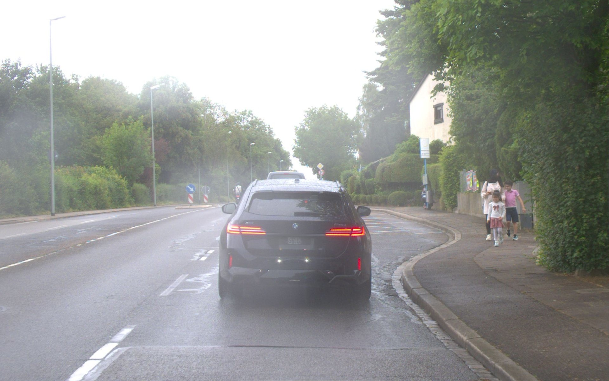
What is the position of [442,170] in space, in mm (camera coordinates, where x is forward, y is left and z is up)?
(48728, -6253, 740)

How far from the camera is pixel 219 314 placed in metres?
12.3

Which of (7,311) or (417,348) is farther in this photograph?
(7,311)

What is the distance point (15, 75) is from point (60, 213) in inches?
323

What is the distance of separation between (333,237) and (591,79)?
506cm

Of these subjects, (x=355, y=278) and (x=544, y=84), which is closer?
(x=355, y=278)

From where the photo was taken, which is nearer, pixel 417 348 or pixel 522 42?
pixel 417 348

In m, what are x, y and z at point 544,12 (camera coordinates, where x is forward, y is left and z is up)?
(15.74, -3.50, 2.50)

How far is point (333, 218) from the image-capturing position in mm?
12359

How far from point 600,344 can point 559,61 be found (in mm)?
7114

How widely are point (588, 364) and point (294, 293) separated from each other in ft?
14.6

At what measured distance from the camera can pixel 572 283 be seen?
1429 cm

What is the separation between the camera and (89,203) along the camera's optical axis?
68.4m

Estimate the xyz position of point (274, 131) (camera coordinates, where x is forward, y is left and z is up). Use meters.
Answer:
(12.32, 0.32, 0.62)

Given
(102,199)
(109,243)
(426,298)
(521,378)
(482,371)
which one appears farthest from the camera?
(102,199)

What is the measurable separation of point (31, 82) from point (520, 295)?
152 feet

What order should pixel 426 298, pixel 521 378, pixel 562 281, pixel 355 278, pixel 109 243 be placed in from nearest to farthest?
pixel 521 378, pixel 355 278, pixel 426 298, pixel 562 281, pixel 109 243

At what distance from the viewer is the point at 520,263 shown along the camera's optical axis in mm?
17436

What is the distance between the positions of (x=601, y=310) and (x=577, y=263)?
11.3 ft

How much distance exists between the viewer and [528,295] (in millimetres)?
13065

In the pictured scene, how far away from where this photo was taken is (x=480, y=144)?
3825 cm

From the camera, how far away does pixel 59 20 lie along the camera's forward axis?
5640cm

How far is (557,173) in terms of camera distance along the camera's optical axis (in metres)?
14.9
